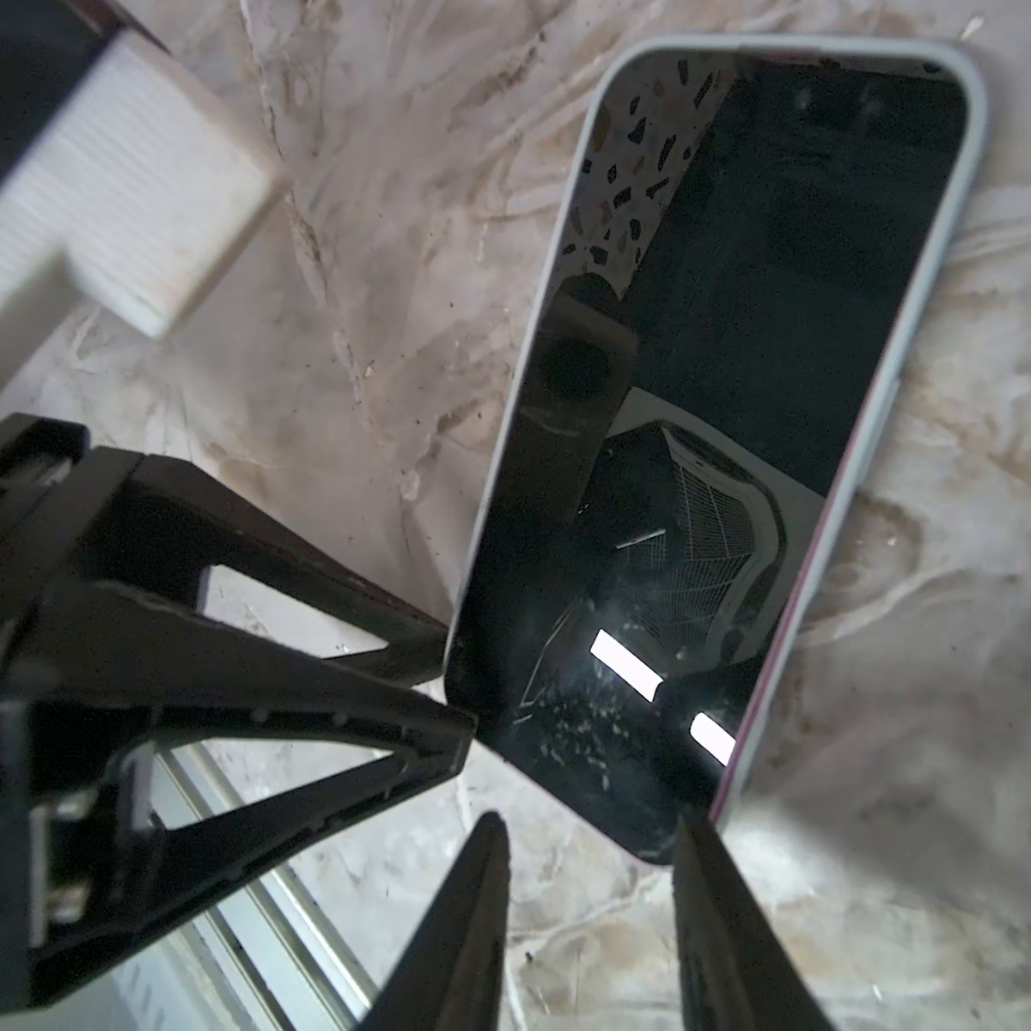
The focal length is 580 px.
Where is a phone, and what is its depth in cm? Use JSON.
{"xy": [772, 173], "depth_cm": 10.8}
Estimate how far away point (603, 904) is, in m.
0.139
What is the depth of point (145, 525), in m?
0.121
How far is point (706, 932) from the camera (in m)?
0.070
